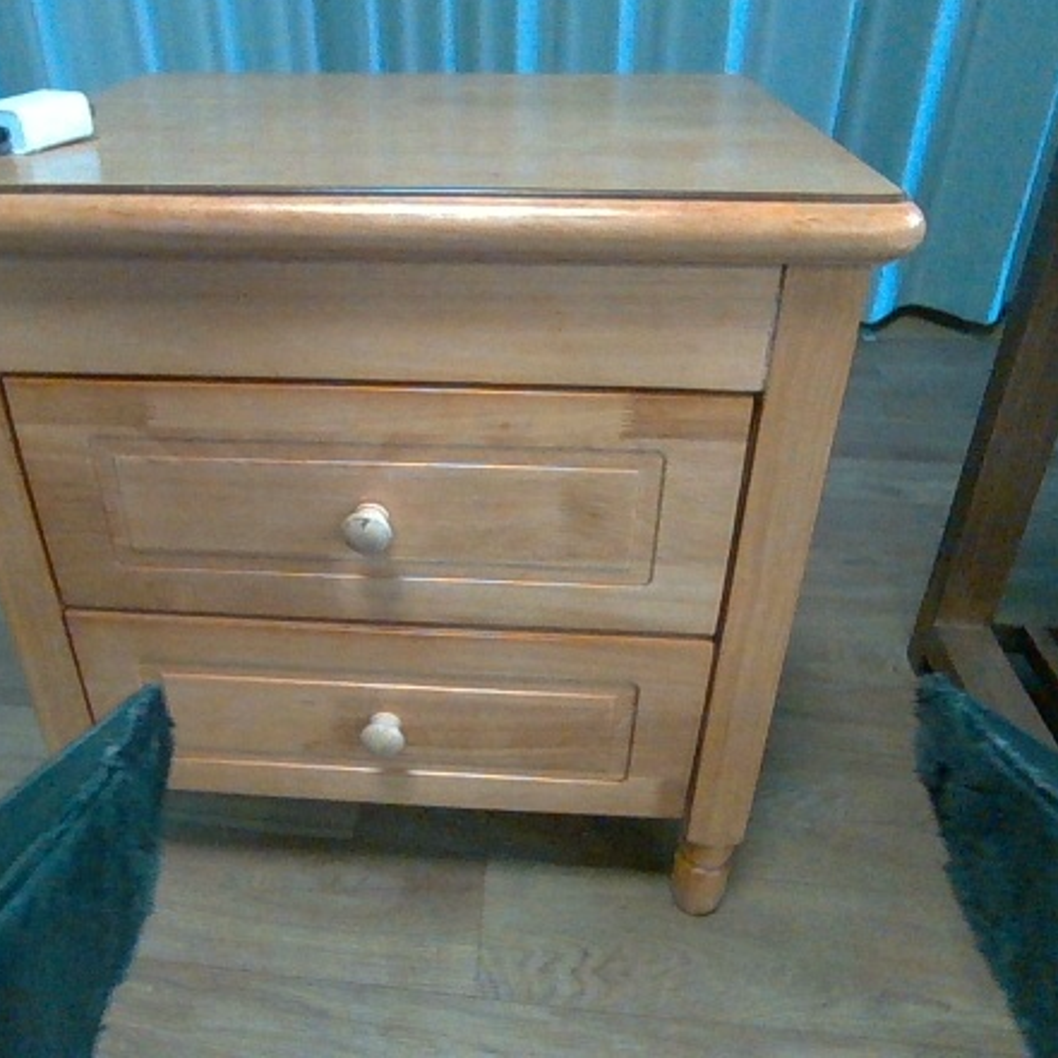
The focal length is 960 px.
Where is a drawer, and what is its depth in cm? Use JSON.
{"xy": [538, 507], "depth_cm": 48.8}
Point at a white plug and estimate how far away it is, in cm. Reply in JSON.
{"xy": [44, 121], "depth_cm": 48.5}
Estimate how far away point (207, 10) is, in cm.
150.8
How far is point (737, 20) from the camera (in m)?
1.46
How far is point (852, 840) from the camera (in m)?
0.71
